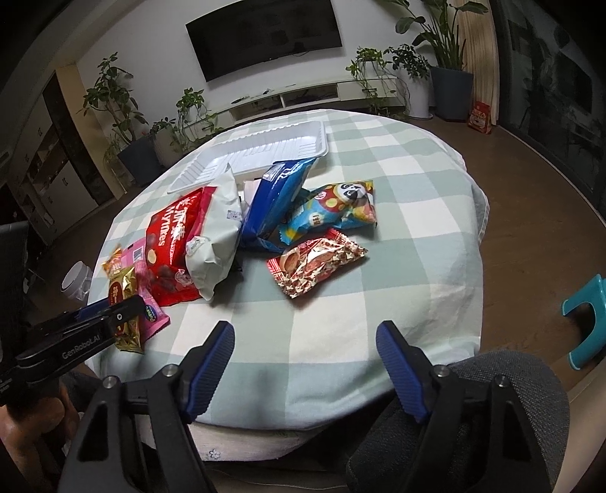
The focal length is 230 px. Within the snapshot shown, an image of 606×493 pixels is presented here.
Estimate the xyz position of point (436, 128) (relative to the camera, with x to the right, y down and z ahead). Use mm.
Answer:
(1111, -1122, 1481)

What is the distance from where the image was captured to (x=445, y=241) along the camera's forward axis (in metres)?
0.186

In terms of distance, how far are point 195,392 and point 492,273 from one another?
91.9 cm

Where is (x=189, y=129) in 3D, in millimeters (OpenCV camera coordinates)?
(-1072, -1247, 1737)

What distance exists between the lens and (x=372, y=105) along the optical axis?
5.337 ft

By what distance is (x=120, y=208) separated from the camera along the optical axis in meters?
1.894

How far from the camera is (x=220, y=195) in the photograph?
223 mm

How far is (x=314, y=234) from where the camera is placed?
8.44 inches

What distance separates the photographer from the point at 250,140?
0.440m

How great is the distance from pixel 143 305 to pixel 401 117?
2.225 m

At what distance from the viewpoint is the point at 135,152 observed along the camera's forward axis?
1.700 m

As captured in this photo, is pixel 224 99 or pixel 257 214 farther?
pixel 224 99

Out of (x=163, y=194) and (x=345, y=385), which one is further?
(x=163, y=194)

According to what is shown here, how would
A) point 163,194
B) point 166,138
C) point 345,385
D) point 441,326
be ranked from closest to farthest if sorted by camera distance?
1. point 345,385
2. point 441,326
3. point 163,194
4. point 166,138

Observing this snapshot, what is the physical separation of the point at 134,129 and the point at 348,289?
2771 millimetres

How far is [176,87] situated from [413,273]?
8.429 feet

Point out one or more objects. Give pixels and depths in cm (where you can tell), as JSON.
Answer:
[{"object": "panda packet", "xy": [333, 208], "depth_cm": 20.6}, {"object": "teal stool", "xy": [598, 335]}, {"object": "grey cushion", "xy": [544, 404]}, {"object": "red-gold foil packet", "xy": [314, 261], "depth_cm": 18.5}]

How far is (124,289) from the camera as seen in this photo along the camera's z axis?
0.162m
